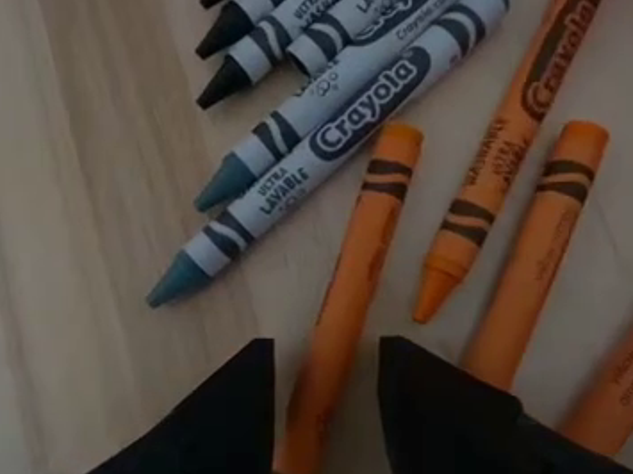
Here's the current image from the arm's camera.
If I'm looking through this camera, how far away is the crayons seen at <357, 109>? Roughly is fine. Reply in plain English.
The crayons seen at <357, 109> sits about 0.11 m away.
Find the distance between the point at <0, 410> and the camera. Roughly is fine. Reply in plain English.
Looks like 0.11 m.
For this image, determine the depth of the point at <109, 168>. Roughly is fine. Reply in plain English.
That's 0.12 m.
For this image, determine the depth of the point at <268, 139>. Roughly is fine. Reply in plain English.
Around 0.11 m.
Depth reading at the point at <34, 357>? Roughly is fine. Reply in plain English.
Depth: 0.11 m.
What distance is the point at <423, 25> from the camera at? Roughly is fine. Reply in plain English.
It's 0.11 m away.
